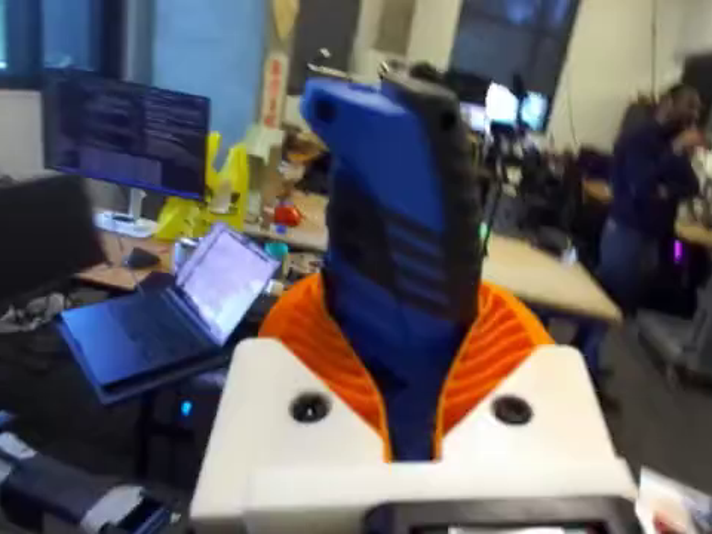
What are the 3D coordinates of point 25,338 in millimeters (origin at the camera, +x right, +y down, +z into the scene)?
(-1719, 378, 2948)

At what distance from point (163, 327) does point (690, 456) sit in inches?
100.40

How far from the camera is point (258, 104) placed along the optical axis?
401.8cm

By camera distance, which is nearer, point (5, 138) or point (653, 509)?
point (653, 509)

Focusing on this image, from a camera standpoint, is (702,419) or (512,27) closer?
(702,419)

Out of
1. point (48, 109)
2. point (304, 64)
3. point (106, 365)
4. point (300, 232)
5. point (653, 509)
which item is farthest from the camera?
point (304, 64)

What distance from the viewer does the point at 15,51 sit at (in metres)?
3.02

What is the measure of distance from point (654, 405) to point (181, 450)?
8.312 feet

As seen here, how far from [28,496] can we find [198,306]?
34.33 inches

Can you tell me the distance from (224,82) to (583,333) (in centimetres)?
293.7

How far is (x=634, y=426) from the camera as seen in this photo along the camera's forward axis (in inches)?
106.84

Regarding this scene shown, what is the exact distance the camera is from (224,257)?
142.2cm

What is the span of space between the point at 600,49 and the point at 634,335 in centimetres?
270.3

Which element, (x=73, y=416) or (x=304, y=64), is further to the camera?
(x=304, y=64)

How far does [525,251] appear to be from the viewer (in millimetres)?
3234

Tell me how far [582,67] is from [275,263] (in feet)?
15.32

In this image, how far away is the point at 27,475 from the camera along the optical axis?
20.66 inches

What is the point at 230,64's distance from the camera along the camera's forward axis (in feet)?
12.76

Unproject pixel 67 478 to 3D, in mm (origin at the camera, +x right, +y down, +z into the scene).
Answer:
(-270, 199, 525)

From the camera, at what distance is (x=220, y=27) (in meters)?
3.81

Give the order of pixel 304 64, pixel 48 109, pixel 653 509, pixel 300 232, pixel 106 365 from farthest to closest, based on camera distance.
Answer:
pixel 304 64
pixel 300 232
pixel 48 109
pixel 106 365
pixel 653 509

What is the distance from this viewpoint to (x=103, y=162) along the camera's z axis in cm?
224.8

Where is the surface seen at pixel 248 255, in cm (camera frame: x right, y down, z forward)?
(-26.7, -2.8, 137.9)
